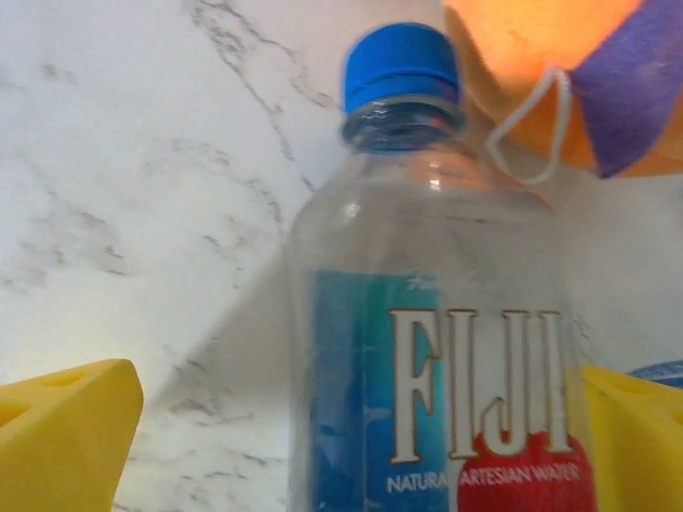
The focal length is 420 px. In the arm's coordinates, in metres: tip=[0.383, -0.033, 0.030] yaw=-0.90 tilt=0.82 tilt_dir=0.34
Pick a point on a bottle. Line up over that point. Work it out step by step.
Bottle: at (440, 394)
Spot straight below the gripper: (344, 384)
Offset right in the picture ≈ 0.004 m
Offset up in the picture ≈ 0.000 m
Picture right, in the arm's axes = (cos(yaw), sin(yaw)) = (cos(-0.90), sin(-0.90)) = (0.622, -0.783)
Picture up, in the arm's axes = (-sin(yaw), cos(yaw)) = (0.783, 0.622)
Move = offset right · picture right + offset up · picture up = 0.004 · (0.622, -0.783) + 0.000 · (0.783, 0.622) = (0.002, -0.003) m
Target = tip + move = (0.383, -0.033) + (0.002, -0.003) = (0.385, -0.036) m
Length of the move = √(0.002² + (-0.003)²) = 0.004 m
Already lined up (within 0.02 m)? 0.004 < 0.02, so yes
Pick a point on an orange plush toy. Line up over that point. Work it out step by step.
Orange plush toy: at (617, 48)
Spot straight below the gripper: (344, 384)
Offset right in the picture ≈ 0.038 m
Offset up in the picture ≈ 0.064 m
Picture right, in the arm's axes = (cos(yaw), sin(yaw)) = (cos(-0.90), sin(-0.90)) = (0.622, -0.783)
Picture up, in the arm's axes = (-sin(yaw), cos(yaw)) = (0.783, 0.622)
Move = offset right · picture right + offset up · picture up = 0.038 · (0.622, -0.783) + 0.064 · (0.783, 0.622) = (0.074, 0.010) m
Target = tip + move = (0.383, -0.033) + (0.074, 0.010) = (0.457, -0.023) m
Length of the move = √(0.074² + 0.010²) = 0.075 m
Already lined up (within 0.02 m)? 0.075 ≥ 0.02, so no
